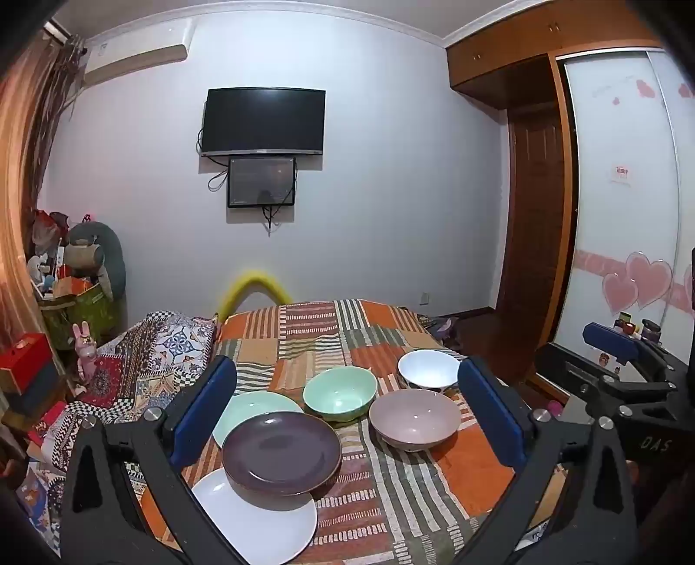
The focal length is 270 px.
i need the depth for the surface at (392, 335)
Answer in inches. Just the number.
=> 33.2
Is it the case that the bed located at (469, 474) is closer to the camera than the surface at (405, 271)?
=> yes
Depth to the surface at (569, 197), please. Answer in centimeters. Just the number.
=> 99.0
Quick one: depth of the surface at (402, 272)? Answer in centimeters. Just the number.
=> 195.5
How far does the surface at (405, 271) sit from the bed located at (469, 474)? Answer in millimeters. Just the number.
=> 1717
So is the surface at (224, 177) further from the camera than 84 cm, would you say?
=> yes
